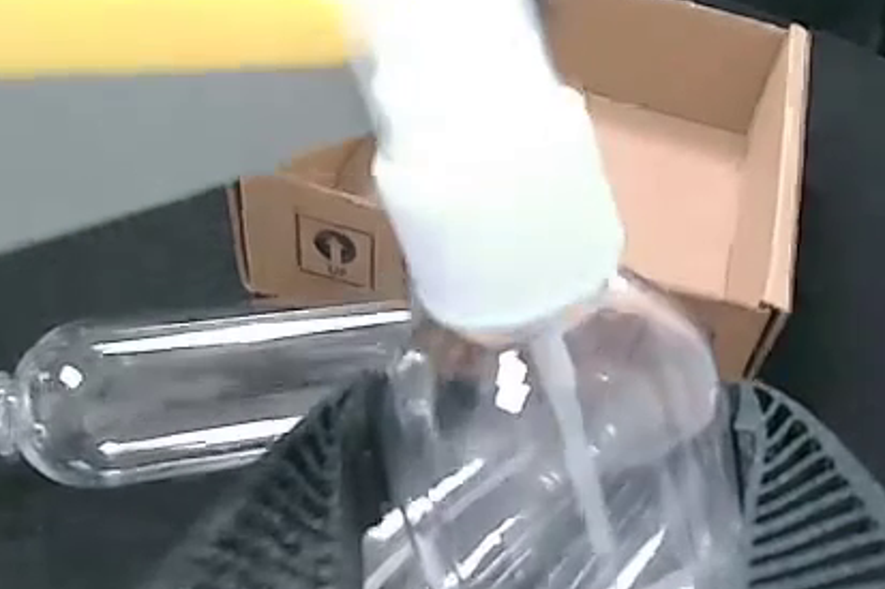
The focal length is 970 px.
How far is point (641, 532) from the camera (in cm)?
10.7
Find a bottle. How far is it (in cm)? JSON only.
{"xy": [157, 399], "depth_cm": 22.3}
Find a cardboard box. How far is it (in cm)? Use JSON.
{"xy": [695, 88], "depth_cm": 38.9}
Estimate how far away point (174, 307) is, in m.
0.29
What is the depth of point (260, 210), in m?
0.27
